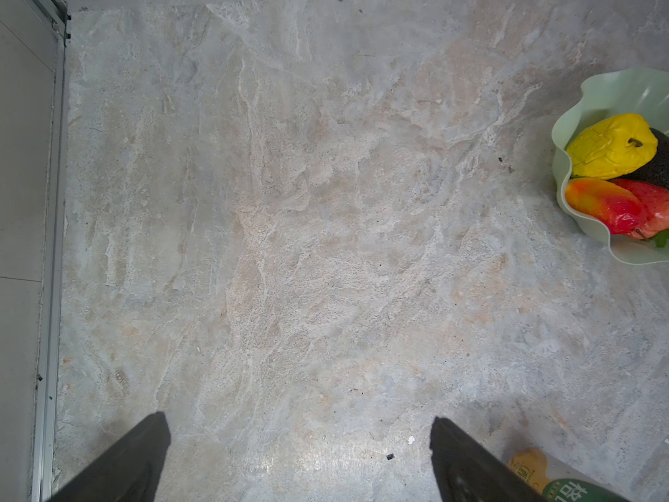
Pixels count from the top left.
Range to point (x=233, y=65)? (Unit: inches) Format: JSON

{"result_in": 14.9}

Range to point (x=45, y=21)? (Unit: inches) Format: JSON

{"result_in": 14.3}

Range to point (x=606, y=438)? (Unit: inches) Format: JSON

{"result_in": 14.4}

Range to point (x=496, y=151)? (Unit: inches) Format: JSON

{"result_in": 16.1}

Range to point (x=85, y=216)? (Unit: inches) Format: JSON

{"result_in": 12.5}

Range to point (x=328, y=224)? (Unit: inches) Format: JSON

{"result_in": 14.2}

